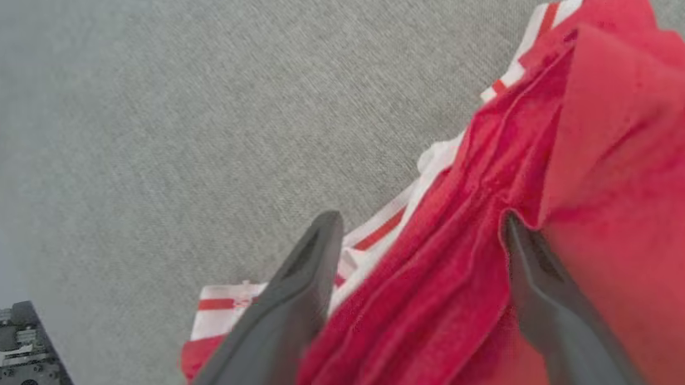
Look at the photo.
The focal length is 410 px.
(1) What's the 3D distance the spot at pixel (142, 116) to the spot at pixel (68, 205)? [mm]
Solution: about 48 millimetres
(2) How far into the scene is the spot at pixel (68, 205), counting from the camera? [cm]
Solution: about 18.5 centimetres
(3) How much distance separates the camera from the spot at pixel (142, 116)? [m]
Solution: about 0.173 metres
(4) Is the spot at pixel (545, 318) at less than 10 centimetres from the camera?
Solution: yes
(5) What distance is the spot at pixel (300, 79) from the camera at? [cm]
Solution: about 15.2 centimetres
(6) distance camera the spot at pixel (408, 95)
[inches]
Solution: about 5.4 inches
